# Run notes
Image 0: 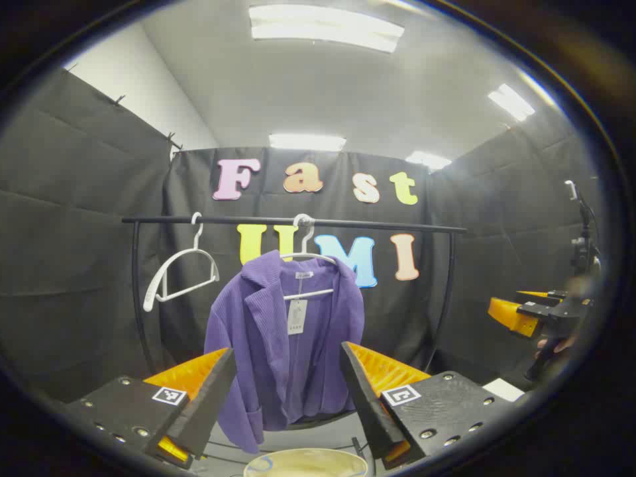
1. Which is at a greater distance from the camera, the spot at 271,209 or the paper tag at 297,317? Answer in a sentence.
Between the spot at 271,209 and the paper tag at 297,317, the one lying at greater depth is the spot at 271,209.
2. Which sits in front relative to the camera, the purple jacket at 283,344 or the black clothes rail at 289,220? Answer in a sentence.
Looking at the purple jacket at 283,344 and the black clothes rail at 289,220, what sits nearer the lens is the purple jacket.
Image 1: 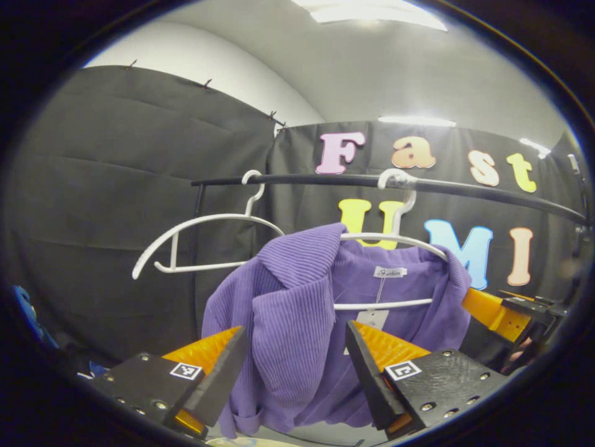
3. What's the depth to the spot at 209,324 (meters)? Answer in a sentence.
The spot at 209,324 lies at roughly 0.190m from the camera.
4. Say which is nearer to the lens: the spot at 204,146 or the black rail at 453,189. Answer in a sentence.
Looking at the spot at 204,146 and the black rail at 453,189, the camera sits closer to the black rail at 453,189.
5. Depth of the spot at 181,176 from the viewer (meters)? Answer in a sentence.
Along the camera's viewing axis, the spot at 181,176 is 0.831m out.
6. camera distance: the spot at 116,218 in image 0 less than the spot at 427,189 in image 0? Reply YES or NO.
YES.
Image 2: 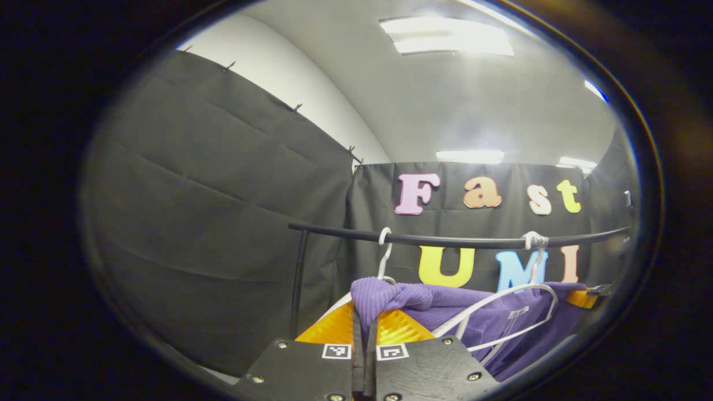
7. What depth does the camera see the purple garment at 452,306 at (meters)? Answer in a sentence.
From the lens, the purple garment at 452,306 is about 0.131m away.
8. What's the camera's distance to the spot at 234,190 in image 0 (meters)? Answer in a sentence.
In camera coordinates, the spot at 234,190 in image 0 has a depth of 1.180m.
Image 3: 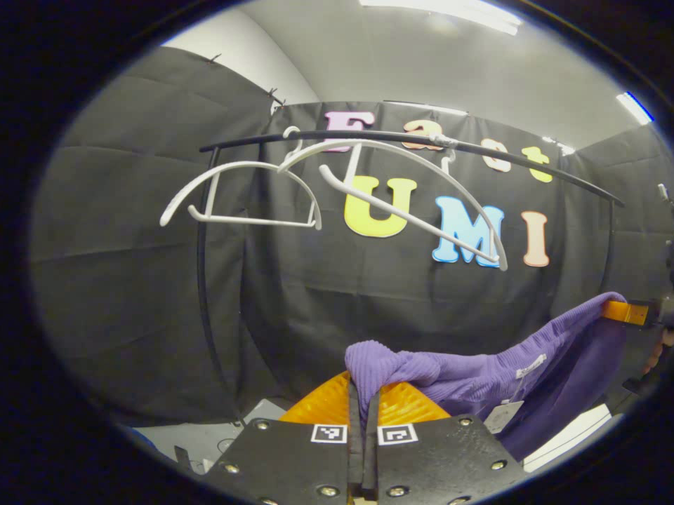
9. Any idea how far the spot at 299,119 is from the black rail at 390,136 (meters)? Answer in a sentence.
The estimated distance from the black rail at 390,136 to the spot at 299,119 is 1.074m.
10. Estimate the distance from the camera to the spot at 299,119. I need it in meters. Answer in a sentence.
The camera is separated from the spot at 299,119 by 1.084m.
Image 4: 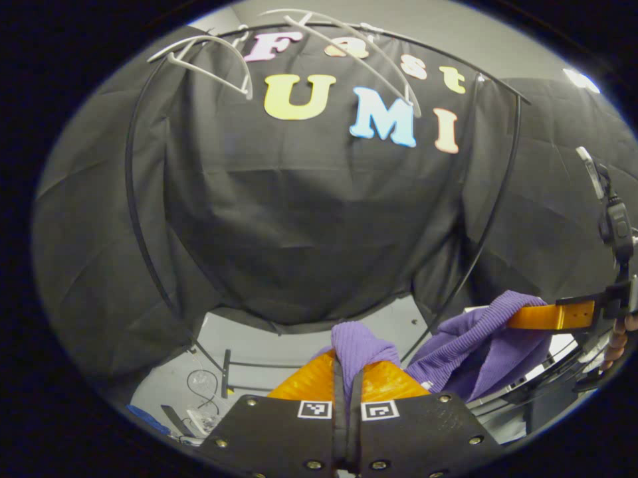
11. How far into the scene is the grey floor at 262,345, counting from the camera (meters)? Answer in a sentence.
Seen from the camera, the grey floor at 262,345 lies at a depth of 0.972m.
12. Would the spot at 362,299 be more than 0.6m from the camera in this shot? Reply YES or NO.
YES.
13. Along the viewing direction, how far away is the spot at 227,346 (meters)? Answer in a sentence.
The spot at 227,346 sits 0.945m from the camera.
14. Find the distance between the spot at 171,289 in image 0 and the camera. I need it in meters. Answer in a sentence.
The estimated depth of the spot at 171,289 in image 0 from the camera is 0.933m.
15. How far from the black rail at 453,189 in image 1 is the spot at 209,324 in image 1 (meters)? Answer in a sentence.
The distance from the spot at 209,324 in image 1 to the black rail at 453,189 in image 1 is 0.377m.
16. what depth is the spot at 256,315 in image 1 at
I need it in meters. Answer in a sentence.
The spot at 256,315 in image 1 lies at roughly 0.168m from the camera.
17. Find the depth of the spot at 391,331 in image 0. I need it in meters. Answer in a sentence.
The z-distance from the camera to the spot at 391,331 in image 0 is 1.040m.
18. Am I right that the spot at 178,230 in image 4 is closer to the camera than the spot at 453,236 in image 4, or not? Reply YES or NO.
YES.
